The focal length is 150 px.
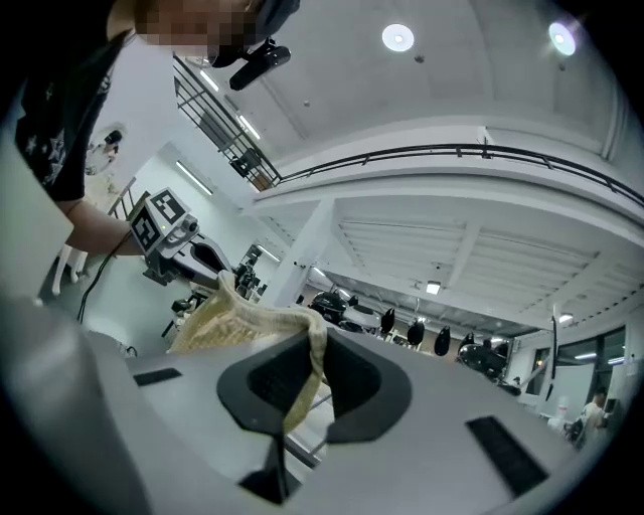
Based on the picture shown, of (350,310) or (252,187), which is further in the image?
(252,187)

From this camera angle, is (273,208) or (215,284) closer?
(215,284)

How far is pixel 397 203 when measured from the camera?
1346 millimetres

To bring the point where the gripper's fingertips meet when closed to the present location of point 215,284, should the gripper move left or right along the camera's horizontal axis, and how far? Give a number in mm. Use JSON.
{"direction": "left", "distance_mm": 171}

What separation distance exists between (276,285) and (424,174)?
1.787 meters

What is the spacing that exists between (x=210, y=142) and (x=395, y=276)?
16.528ft

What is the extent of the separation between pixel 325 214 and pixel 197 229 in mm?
1477

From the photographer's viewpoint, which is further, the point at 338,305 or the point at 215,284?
the point at 338,305

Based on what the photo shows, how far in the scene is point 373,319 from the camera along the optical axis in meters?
1.093

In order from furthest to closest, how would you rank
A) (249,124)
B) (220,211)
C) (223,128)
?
(249,124), (220,211), (223,128)

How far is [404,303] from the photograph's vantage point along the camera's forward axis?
1269 millimetres

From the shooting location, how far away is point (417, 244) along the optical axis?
81.08 inches

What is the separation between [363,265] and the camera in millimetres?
3563

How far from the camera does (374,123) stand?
119.44 inches

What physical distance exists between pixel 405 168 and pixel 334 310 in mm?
1479

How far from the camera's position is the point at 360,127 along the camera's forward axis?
10.889 feet

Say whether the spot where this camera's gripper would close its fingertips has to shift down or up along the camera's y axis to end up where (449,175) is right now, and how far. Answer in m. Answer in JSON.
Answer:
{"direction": "up", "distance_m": 0.777}

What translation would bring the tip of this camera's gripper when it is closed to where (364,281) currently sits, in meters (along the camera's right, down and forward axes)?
(0.322, 0.143, 0.983)

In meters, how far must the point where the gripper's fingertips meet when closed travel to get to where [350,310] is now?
1.149

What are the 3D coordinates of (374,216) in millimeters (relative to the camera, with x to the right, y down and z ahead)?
(749, -537, 2058)

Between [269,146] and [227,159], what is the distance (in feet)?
10.992

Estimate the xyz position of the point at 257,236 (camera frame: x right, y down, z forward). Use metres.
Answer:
(-2.163, -0.592, 4.834)

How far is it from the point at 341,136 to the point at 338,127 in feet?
1.086

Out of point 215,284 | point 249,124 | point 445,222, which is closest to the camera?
point 215,284

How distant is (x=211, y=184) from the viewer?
11.269 feet

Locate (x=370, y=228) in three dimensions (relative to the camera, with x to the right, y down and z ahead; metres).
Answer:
(0.769, -0.406, 2.315)

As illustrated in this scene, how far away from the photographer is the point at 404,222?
1.866 metres
